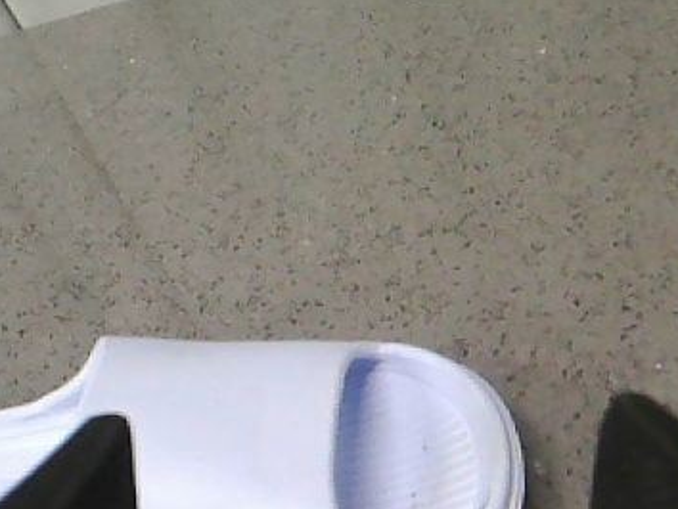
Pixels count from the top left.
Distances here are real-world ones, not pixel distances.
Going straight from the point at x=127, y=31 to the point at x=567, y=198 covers 34.8 cm.
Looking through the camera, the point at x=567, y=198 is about 36.1 cm away.
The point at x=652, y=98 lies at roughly 38.9 cm from the camera.
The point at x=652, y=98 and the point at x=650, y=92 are 0.4 cm apart.
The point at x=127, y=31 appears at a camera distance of 59.8 cm.
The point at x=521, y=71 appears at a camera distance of 43.2 cm.
